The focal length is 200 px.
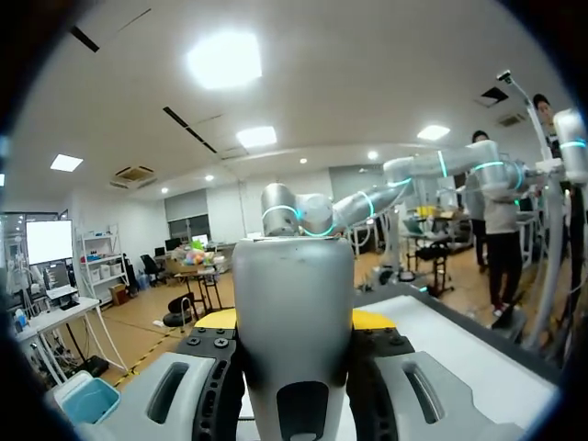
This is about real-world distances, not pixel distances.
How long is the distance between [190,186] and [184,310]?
13.170 feet

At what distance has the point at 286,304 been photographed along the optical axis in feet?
0.216

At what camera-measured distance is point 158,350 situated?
135.6 centimetres

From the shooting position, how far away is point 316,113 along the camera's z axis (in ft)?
8.270

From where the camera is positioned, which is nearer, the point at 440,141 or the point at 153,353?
the point at 153,353

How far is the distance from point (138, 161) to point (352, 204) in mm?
3622

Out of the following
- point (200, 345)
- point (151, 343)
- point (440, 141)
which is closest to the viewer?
point (200, 345)

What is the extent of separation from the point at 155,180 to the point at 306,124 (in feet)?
11.628

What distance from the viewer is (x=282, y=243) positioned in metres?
0.070

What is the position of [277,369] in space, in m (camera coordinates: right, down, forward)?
(-0.009, 0.059, 0.064)

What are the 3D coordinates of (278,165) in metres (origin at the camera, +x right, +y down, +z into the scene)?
(-0.475, -1.477, 4.516)

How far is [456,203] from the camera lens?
12.319ft

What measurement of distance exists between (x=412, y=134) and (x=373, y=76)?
2393 mm

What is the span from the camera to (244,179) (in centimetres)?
484.5

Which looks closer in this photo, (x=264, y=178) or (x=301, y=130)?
(x=301, y=130)

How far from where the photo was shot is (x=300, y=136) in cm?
328.3

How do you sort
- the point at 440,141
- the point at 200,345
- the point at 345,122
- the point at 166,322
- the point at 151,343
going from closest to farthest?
the point at 200,345
the point at 166,322
the point at 151,343
the point at 345,122
the point at 440,141

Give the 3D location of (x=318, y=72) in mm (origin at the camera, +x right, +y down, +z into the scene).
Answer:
(211, -1652, 1581)

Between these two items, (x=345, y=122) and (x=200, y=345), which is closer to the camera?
(x=200, y=345)

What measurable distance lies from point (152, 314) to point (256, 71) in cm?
358.3

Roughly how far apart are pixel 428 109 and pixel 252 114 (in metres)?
2.824

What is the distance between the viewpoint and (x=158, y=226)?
4665 mm

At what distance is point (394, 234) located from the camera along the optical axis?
213.9cm
